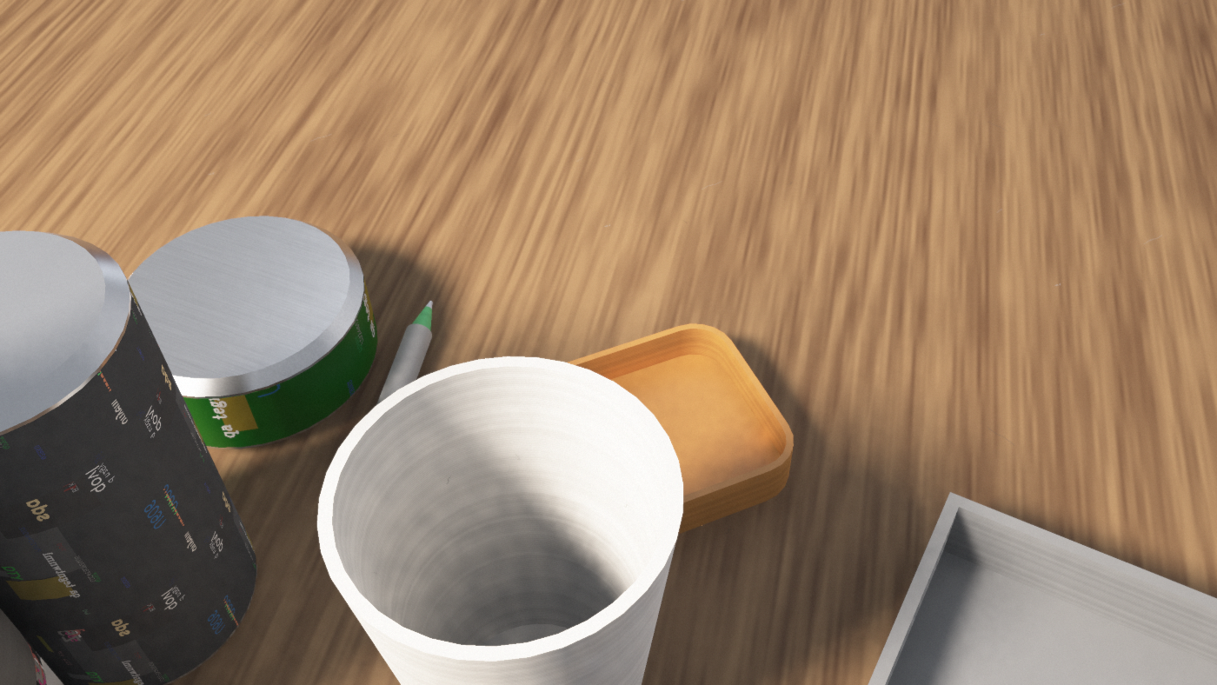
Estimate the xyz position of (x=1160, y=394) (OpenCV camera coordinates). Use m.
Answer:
(0.188, 0.018, 0.382)

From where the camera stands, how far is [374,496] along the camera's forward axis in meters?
0.256

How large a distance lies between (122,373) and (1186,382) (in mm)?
335

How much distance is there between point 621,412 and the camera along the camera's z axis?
0.834 ft

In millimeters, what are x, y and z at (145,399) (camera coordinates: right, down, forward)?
(-108, 13, 262)

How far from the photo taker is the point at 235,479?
14.48 inches

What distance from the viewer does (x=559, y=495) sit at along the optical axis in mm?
287

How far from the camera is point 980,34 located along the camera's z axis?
1.749 feet

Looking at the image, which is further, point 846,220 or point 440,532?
point 846,220

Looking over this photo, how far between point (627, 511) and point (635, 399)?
0.034m

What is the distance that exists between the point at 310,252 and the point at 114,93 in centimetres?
19.7

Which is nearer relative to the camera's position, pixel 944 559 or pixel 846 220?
pixel 944 559

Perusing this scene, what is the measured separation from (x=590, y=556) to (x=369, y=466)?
7.2 centimetres

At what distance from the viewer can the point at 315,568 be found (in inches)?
13.56

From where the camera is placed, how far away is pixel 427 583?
0.945 feet

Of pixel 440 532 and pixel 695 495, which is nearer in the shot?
pixel 440 532

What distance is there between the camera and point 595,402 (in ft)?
0.849
